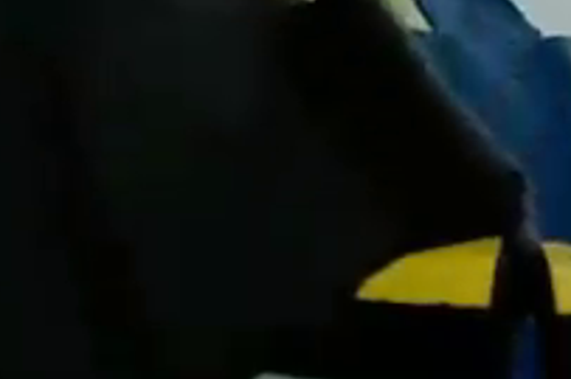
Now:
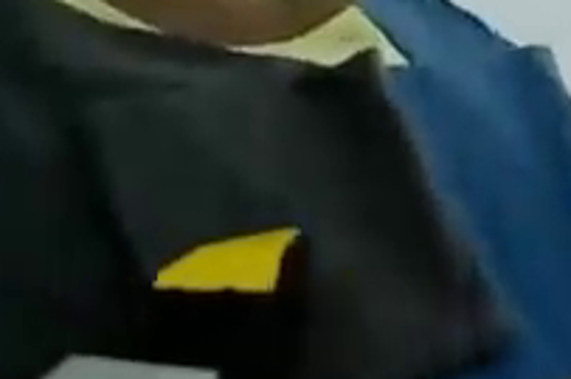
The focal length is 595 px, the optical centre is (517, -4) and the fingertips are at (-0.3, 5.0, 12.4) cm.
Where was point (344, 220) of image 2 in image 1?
[338, 180]
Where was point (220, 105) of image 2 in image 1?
[224, 33]
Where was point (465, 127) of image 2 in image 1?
[487, 106]
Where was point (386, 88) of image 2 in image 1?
[410, 50]
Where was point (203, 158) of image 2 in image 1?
[188, 84]
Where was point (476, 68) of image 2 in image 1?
[501, 47]
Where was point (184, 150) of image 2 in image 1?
[170, 71]
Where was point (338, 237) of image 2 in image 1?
[336, 200]
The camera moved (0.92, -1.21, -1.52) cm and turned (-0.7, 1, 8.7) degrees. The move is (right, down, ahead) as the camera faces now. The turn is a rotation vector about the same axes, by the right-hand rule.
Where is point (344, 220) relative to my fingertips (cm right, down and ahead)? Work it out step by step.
Match in image 1: (338, 180)
Lens distortion: too large to triangulate
Depth by eye ~ 15.0 cm
Right of the camera ~ -4.7 cm
Down from the camera ~ 6.2 cm
From the fingertips = (right, down, depth) - fingertips = (-4.7, 6.2, 15.0) - (-0.3, 5.0, 12.4) = (-4.4, 1.2, 2.6) cm
Between the fingers? no
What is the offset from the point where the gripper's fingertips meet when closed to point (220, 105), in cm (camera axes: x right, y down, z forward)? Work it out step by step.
Match in image 1: (224, 33)
Lens distortion: too large to triangulate
Depth by eye ~ 14.9 cm
Right of the camera ~ -8.3 cm
Down from the camera ~ 3.1 cm
From the fingertips = (right, down, depth) - fingertips = (-8.3, 3.1, 14.9) - (-0.3, 5.0, 12.4) = (-8.0, -1.9, 2.5) cm
Between the fingers? no
